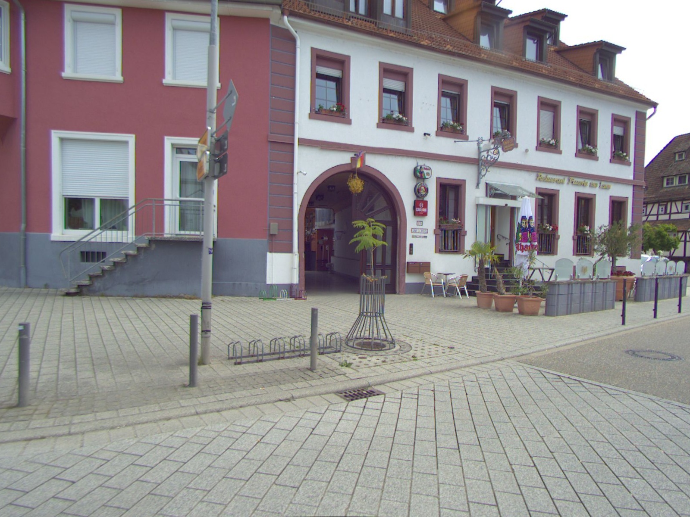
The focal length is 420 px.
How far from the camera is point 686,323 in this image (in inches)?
384

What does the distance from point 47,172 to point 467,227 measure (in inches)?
509

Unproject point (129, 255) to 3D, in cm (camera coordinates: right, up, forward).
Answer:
(-539, 6, 1052)

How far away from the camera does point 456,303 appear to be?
11441 mm

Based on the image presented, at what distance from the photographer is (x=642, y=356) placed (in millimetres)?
6566

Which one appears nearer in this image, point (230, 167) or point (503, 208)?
point (230, 167)

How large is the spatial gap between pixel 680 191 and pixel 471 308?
37.8m

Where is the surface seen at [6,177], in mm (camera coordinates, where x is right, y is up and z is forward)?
(-9161, 2099, 11337)

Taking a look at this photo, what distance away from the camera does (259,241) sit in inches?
469

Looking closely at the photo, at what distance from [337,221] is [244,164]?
12.7m

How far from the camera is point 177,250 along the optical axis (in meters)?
10.7

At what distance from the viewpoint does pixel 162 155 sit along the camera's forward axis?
1150cm

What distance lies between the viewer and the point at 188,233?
11662 mm

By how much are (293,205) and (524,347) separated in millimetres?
7459

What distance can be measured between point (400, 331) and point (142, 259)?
6781 millimetres

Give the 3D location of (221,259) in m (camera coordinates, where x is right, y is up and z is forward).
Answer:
(-3.44, -0.03, 11.78)

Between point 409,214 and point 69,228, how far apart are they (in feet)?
32.8

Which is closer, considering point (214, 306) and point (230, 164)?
point (214, 306)

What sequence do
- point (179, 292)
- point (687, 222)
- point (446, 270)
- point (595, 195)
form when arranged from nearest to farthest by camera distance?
1. point (179, 292)
2. point (446, 270)
3. point (595, 195)
4. point (687, 222)

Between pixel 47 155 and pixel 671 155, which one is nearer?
pixel 47 155

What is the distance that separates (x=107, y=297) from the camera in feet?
31.9

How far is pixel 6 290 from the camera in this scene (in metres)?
10.2

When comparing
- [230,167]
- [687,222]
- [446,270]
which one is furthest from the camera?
[687,222]
